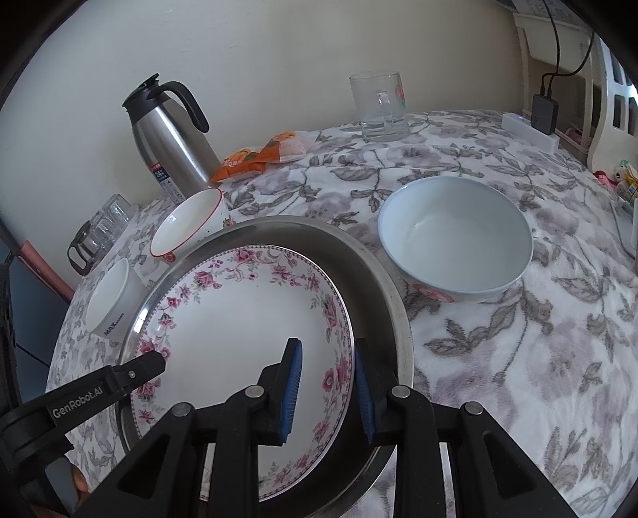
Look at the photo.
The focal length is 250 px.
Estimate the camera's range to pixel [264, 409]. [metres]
Approximately 0.073 m
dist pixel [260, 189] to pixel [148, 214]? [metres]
Approximately 0.398 m
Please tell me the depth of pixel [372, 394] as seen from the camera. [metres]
Approximately 0.077 m
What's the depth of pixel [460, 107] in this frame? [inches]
Approximately 15.2 in
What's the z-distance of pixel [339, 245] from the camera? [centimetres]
Approximately 15.7 cm
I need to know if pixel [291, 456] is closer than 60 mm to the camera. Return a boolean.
False
